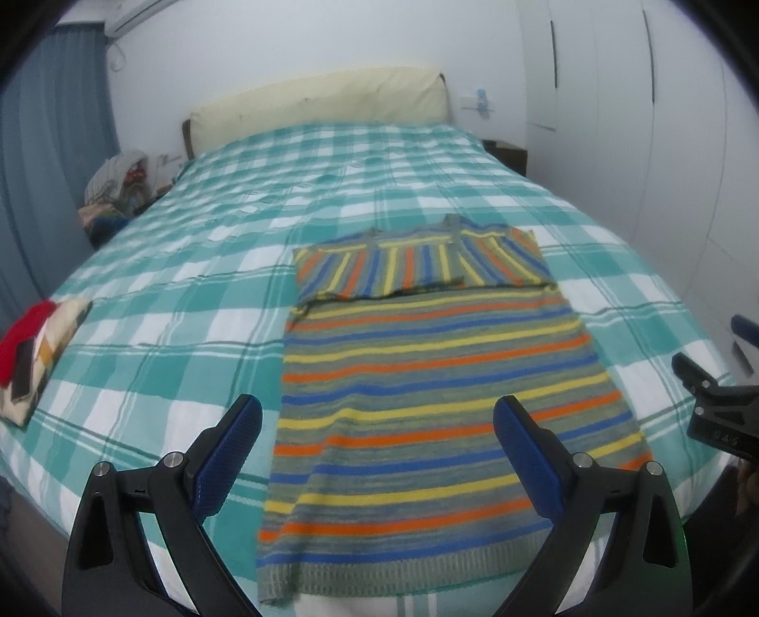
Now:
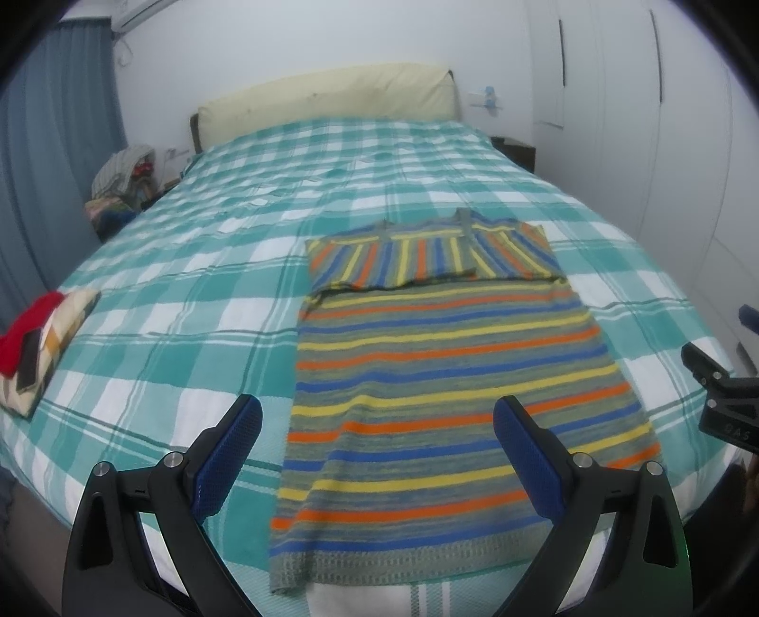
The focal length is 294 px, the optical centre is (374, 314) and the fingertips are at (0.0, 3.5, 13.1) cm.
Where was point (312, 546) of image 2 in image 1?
[298, 558]
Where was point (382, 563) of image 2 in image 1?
[368, 575]
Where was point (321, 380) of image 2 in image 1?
[306, 393]
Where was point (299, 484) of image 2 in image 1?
[285, 497]
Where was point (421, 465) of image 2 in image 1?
[406, 479]
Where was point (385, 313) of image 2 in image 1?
[371, 324]
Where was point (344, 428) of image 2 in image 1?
[328, 441]
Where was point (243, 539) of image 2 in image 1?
[232, 550]
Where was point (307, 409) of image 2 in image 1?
[293, 422]
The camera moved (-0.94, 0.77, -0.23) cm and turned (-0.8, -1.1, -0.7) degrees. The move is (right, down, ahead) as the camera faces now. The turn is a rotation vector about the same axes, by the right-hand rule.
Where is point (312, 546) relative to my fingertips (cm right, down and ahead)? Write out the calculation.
Match in image 1: (298, 558)
Lens distortion: too large to triangulate
Estimated depth ≈ 16.0 cm
Right of the camera ≈ -4.5 cm
Down from the camera ≈ 16.8 cm
Offset = (right, down, depth) − fingertips = (-4.5, 16.8, 16.0) − (0.0, 3.5, 13.1) = (-4.5, 13.3, 2.9) cm
If I closed now, would that point be between the fingertips? no
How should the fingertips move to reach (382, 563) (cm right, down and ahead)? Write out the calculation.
Match in image 1: (368, 575)
Lens distortion: too large to triangulate
Estimated depth ≈ 14.9 cm
Right of the camera ≈ 0.5 cm
Down from the camera ≈ 17.2 cm
Offset = (right, down, depth) − fingertips = (0.5, 17.2, 14.9) − (0.0, 3.5, 13.1) = (0.5, 13.7, 1.8) cm
If I closed now, would that point be between the fingertips? no
